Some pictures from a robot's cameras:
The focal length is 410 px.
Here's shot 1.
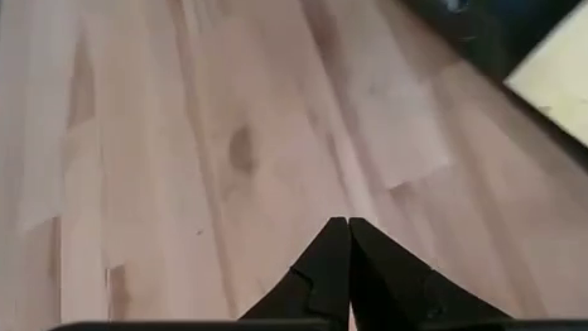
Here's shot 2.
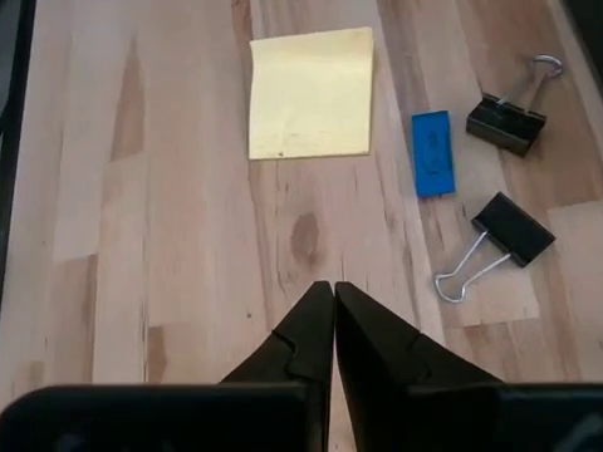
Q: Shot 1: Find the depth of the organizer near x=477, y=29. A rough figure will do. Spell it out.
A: seventeen centimetres
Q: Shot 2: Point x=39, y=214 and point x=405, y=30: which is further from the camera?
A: point x=39, y=214
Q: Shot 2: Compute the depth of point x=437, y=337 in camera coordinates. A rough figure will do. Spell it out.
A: twenty centimetres
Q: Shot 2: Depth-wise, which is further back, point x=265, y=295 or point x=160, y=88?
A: point x=160, y=88
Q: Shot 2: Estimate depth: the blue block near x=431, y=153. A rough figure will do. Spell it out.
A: twenty-two centimetres
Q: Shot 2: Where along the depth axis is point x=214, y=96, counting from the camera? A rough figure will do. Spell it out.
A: twenty-eight centimetres
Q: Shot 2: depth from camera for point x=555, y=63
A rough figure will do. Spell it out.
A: twenty-one centimetres
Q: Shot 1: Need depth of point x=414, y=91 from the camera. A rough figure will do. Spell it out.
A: twenty-one centimetres
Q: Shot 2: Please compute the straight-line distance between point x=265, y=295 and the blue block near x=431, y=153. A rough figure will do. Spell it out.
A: twelve centimetres
